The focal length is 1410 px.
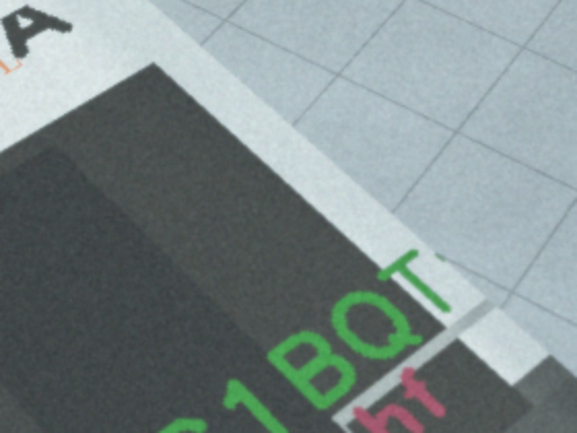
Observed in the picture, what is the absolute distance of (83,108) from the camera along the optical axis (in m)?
0.165

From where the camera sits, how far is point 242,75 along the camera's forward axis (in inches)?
6.63

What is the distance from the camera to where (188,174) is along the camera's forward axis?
0.159 m

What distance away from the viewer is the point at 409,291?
0.148 metres

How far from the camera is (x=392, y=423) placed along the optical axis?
0.455 feet

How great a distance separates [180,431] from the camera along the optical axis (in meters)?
0.139
